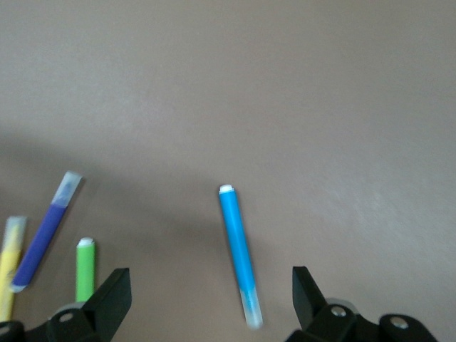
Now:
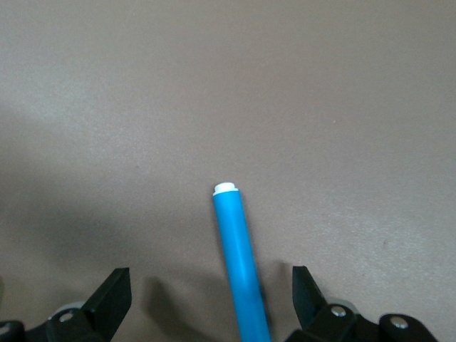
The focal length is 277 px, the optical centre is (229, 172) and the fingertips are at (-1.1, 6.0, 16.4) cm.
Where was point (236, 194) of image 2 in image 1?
[234, 195]
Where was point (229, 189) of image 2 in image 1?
[229, 190]
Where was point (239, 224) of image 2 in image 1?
[237, 223]
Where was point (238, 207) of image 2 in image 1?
[236, 207]
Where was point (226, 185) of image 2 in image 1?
[227, 187]
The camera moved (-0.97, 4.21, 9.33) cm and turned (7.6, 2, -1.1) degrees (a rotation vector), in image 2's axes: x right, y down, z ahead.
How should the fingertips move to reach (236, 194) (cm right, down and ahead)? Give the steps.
Match in image 1: (234, 195)
Lens distortion: small
Corrected for the turn = (234, 195) rotated by (-7.6, -2, 1.1) degrees = (224, 233)
Parallax in y = 233 - 194 = 39 px
Pixels from centre = 233 - 172 = 61 px
Depth = (focal length * move down - pixels from centre * move ahead) / parallax = (277 * 4.21 - 61 * 9.33) / 39 = (1166.17 - 569.13) / 39 = 597.04 / 39 = 15.3 cm
Right of the camera = (x - centre x) * depth / focal length = (236 - 229) * 15.3 / 277 = 0.4 cm
Down from the camera = (y - centre y) * depth / focal length = (194 - 172) * 15.3 / 277 = 1.2 cm
Offset = (right, down, depth) - fingertips = (0.4, 1.2, 15.3) - (-1.1, 6.0, 16.4) = (1.5, -4.8, -1.1) cm
Between the fingers? no
